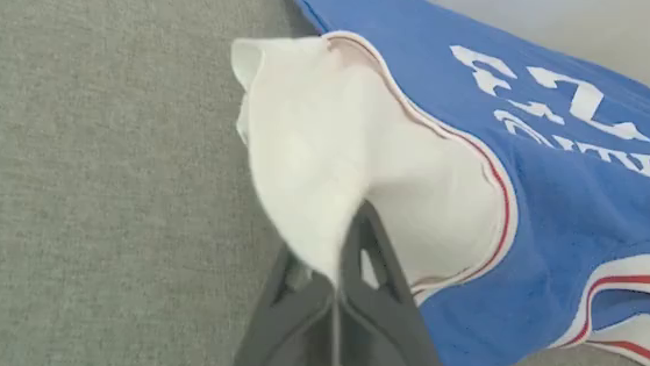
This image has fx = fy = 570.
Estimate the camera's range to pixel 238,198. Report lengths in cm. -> It's 23.4 cm away.
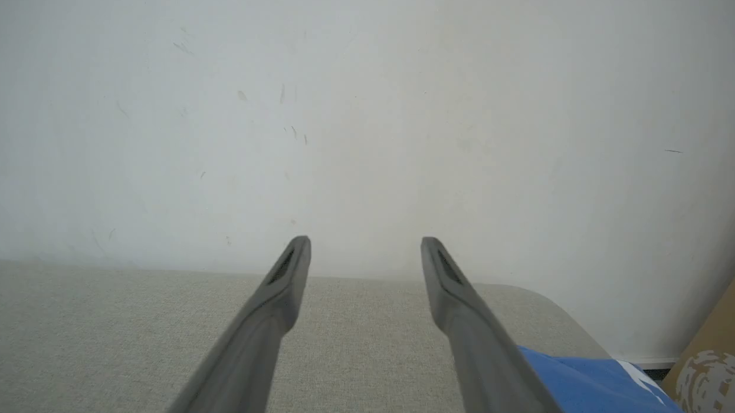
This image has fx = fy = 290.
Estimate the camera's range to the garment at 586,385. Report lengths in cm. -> It's 24.2 cm away.
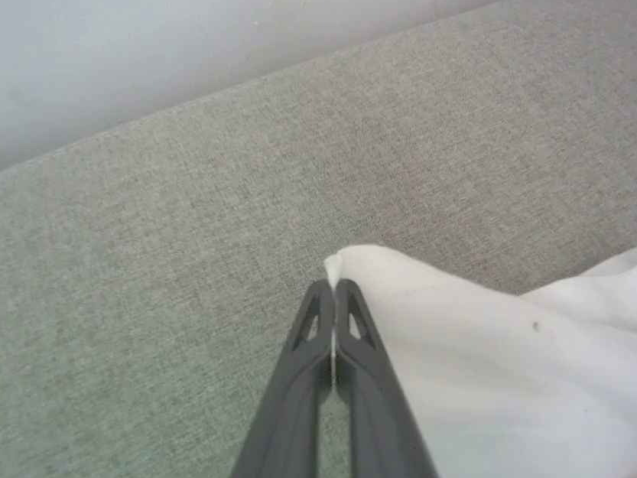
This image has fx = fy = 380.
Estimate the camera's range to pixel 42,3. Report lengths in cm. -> It's 18.3 cm away.
